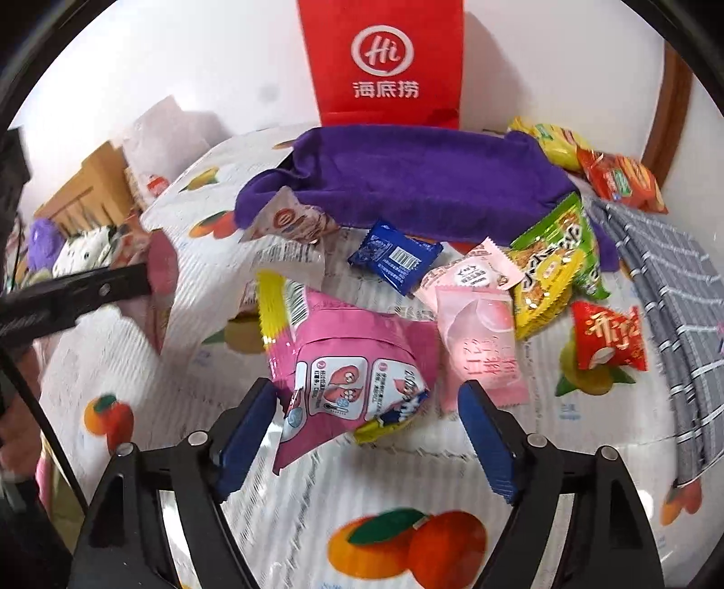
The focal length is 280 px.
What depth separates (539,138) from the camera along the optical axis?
30.5cm

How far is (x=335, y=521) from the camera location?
11.4 centimetres

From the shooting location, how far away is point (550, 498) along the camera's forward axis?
45 mm

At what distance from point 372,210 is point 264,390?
176mm

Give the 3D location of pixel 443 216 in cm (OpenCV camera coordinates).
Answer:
(6.2, -7.6, 21.5)

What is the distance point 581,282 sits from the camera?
16.7 centimetres

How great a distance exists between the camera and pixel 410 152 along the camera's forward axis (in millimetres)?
333

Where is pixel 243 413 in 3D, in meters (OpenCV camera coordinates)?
(-0.041, 0.035, 0.081)

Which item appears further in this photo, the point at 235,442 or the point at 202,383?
the point at 202,383

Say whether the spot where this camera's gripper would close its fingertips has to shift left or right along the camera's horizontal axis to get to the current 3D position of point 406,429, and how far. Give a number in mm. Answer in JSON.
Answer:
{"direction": "right", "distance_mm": 20}

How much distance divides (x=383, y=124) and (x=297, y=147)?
131 millimetres

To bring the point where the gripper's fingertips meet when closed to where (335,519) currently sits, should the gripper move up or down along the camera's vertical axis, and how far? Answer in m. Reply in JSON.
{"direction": "down", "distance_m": 0.073}

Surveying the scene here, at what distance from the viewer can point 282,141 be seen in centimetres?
42.8

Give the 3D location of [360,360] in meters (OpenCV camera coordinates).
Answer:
(-0.003, 0.020, 0.106)

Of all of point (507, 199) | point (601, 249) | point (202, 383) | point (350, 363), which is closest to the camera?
point (350, 363)

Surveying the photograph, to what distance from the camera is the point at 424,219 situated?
221 millimetres

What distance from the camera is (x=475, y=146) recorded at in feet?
1.054

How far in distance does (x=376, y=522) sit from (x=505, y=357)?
0.376ft

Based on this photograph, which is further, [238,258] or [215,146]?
[215,146]

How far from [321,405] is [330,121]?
17.49 inches

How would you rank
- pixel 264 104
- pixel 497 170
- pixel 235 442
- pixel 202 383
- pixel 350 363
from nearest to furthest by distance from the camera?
1. pixel 235 442
2. pixel 350 363
3. pixel 202 383
4. pixel 497 170
5. pixel 264 104

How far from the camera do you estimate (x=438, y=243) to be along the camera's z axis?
0.678 feet

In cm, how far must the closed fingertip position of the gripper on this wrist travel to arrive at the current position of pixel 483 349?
6.8

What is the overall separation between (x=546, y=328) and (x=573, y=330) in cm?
2.6

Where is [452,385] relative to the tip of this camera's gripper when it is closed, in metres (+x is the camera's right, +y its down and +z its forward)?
(0.045, 0.005, 0.015)

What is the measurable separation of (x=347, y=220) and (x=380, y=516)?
8.68 inches

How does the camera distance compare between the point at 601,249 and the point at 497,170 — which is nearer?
the point at 601,249
